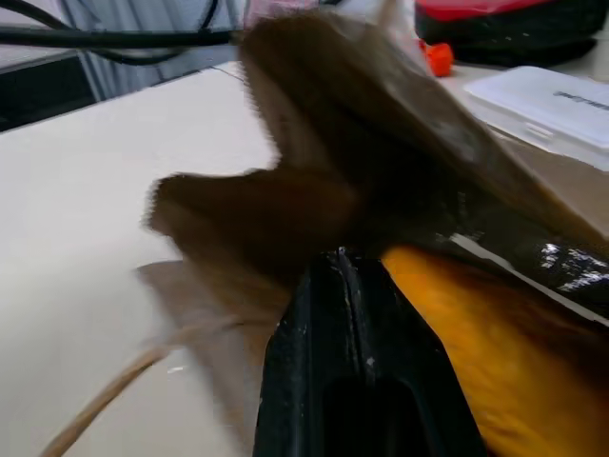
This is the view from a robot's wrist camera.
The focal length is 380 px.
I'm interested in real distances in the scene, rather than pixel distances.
| spatial distance the point at column 338, row 269 to the point at column 326, row 335 | 0.8 inches |
| measured depth of the point at column 338, row 269 | 3.2 inches |
| measured depth of the point at column 343, row 273 | 3.1 inches |
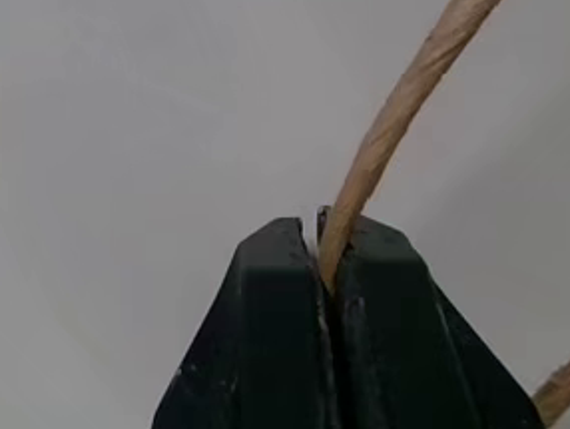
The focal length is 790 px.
| spatial distance the point at column 383, row 414 to the point at column 401, row 382 | 0.1 inches |
| measured depth of the point at column 533, row 136 | 3.5 inches |
| measured depth of the point at column 202, row 352 | 3.0 inches |
